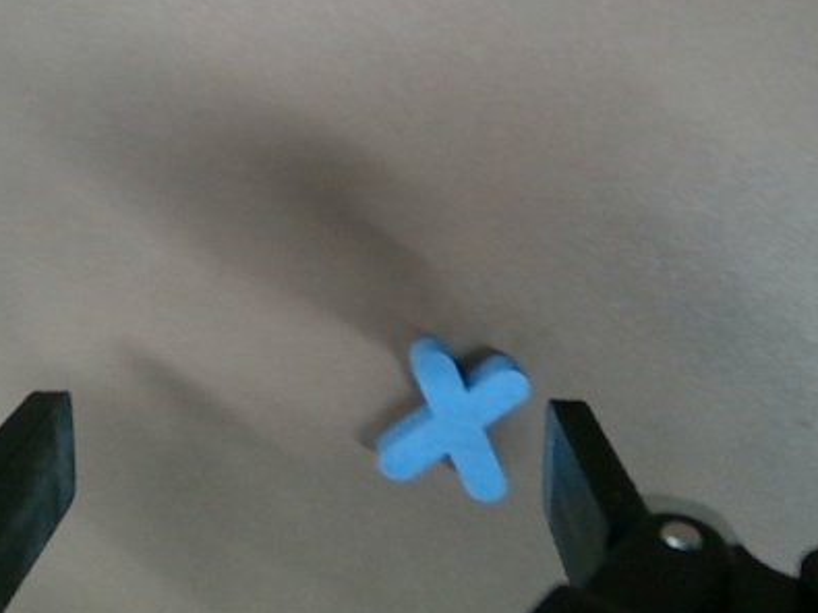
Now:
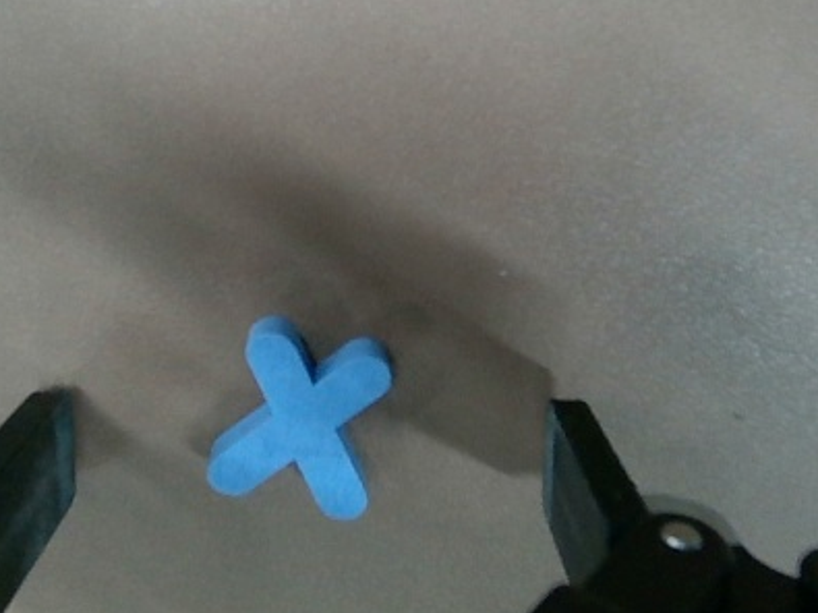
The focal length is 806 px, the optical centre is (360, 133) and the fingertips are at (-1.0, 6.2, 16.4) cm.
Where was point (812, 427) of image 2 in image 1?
out of view
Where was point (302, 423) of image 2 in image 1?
[455, 422]
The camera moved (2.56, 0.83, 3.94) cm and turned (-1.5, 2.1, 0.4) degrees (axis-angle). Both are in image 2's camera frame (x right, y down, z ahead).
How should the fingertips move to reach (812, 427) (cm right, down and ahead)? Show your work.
Same point in image 1: out of view, so can't triangulate
Depth by eye ≈ 15.2 cm
Right of the camera = (x − centre x) × depth / focal length = (812 − 360) × 15.2 / 806 = 8.5 cm
Down from the camera = (y − centre y) × depth / focal length = (427 − 133) × 15.2 / 806 = 5.5 cm
From the fingertips = (right, down, depth) − fingertips = (8.5, 5.5, 15.2) − (-1.0, 6.2, 16.4) = (9.5, -0.7, -1.2) cm
Between the fingers? no
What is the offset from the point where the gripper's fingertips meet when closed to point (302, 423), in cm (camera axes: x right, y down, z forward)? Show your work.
Same point in image 1: (455, 422)
Lens distortion: small
Without the rotation = (455, 422) rotated by (1.5, -2.1, -0.4) degrees = (426, 397)
Parallax in x = 426 − 302 = 124 px
Pixels from centre = 426 − 360 = 66 px
Depth = (focal length × move right − pixels from centre × move ahead) / parallax = (806 × 2.56 − 66 × 3.94) / 124 = (2063.36 − 260.04) / 124 = 1803.32 / 124 = 14.5 cm
Right of the camera = (x − centre x) × depth / focal length = (302 − 360) × 14.5 / 806 = -1.0 cm
Down from the camera = (y − centre y) × depth / focal length = (423 − 133) × 14.5 / 806 = 5.2 cm
From the fingertips = (right, down, depth) − fingertips = (-1.0, 5.2, 14.5) − (-1.0, 6.2, 16.4) = (0.0, -1.0, -1.9) cm
Between the fingers? maybe
